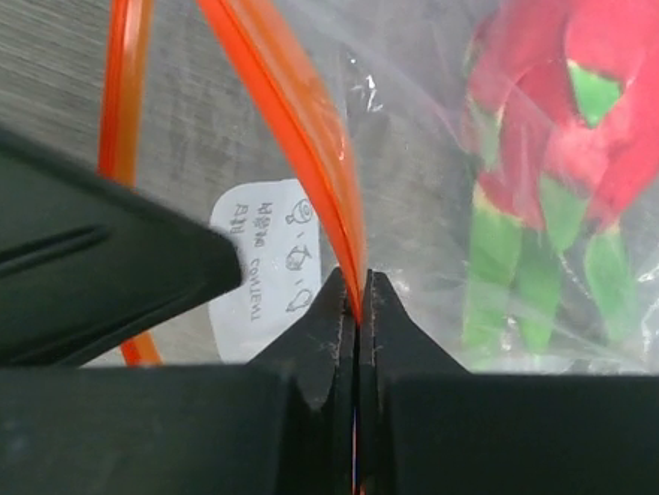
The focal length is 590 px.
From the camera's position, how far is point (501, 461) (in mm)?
32

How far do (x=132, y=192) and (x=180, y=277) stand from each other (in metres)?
0.022

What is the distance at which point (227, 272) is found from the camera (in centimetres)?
14.6

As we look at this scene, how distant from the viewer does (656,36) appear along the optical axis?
11.40 inches

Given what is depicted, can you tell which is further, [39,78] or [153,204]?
[39,78]

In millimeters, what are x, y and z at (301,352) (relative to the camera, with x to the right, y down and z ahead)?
(-4, 16, 92)

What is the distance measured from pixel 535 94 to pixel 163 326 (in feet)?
0.686

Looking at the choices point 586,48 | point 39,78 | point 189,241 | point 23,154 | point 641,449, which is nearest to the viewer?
point 641,449

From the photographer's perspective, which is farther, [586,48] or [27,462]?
[586,48]

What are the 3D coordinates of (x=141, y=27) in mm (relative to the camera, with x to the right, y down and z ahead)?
(-83, -97, 258)

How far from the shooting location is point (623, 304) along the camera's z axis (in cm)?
30.2

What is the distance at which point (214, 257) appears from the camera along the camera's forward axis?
0.143 m

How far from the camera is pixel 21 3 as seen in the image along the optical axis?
251 millimetres

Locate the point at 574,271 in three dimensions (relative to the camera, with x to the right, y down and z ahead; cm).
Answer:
(12.6, 1.2, 29.4)

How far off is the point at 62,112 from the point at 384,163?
0.475 ft

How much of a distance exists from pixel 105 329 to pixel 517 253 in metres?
0.214

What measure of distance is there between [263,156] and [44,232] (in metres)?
0.158

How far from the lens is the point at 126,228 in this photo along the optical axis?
0.129 m

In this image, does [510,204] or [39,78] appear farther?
[510,204]

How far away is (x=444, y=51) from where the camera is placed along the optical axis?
0.279 m

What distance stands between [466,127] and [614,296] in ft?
0.395

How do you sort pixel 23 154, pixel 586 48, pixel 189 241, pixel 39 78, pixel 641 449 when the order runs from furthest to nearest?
pixel 586 48 → pixel 39 78 → pixel 189 241 → pixel 23 154 → pixel 641 449

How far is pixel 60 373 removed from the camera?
0.122 ft
